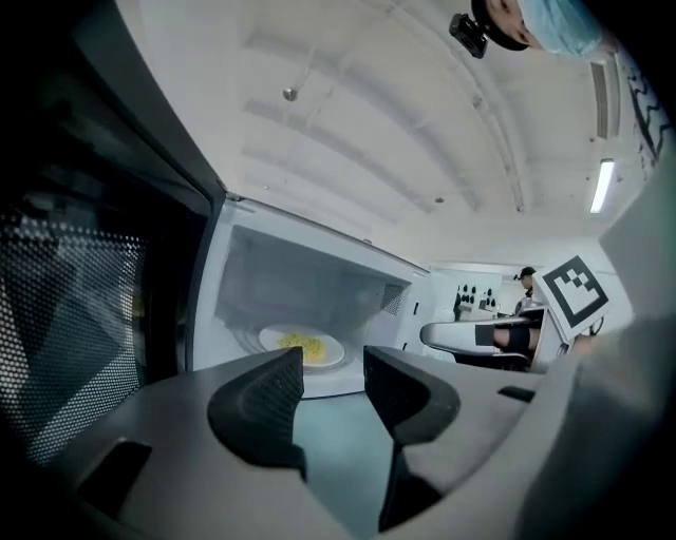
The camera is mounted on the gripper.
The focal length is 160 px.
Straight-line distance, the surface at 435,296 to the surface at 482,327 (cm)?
Somewhere around 15.8 cm.
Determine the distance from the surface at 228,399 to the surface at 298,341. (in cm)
25.5 cm
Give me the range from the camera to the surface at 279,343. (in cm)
Its depth is about 25.6 cm.
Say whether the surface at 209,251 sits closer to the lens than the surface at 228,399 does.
no
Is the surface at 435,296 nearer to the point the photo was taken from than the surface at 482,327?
no
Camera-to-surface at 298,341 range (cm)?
I'd say 28.2 cm.
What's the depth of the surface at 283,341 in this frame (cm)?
About 26.7 cm.
